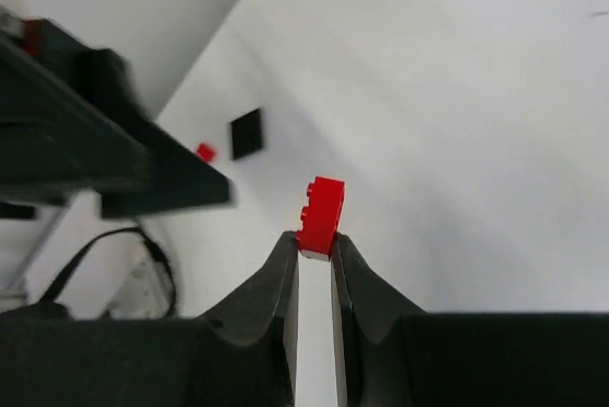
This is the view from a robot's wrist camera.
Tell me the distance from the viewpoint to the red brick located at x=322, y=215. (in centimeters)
13.4 cm
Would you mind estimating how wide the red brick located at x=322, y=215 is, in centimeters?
1.2 cm
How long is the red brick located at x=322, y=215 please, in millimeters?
24 mm
